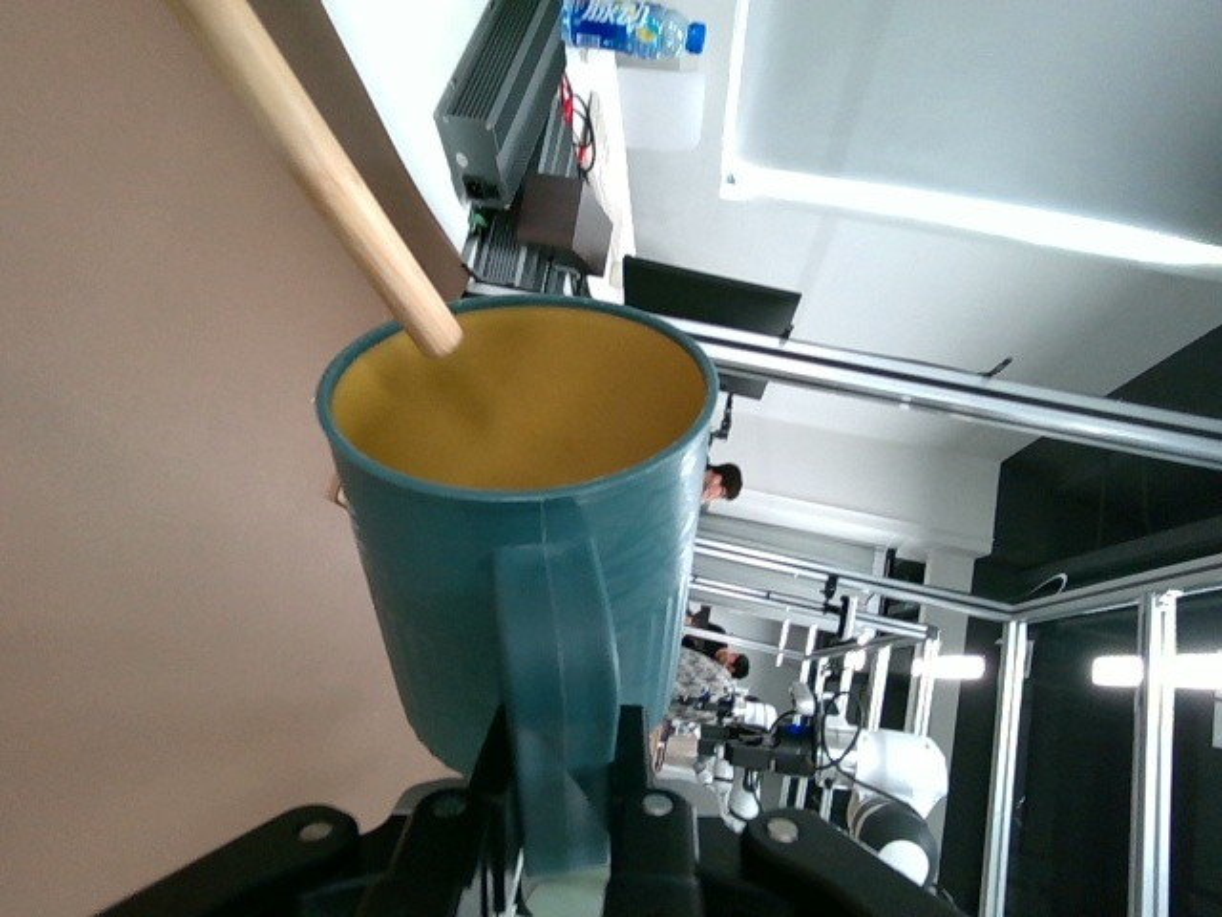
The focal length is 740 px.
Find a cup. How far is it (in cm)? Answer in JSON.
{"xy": [524, 469], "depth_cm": 19.4}
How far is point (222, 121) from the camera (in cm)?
44.8
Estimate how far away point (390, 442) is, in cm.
16.4
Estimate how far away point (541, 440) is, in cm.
19.2
